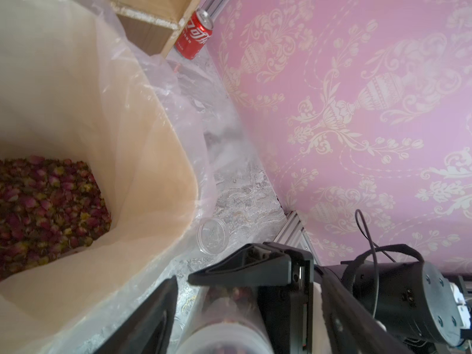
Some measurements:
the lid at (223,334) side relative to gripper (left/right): Left
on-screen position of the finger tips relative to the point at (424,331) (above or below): Above
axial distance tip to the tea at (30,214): 148 mm
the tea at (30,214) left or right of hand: Left
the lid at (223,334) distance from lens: 91 mm
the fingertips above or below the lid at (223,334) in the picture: Above
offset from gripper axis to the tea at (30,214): 289 mm left, 75 mm down
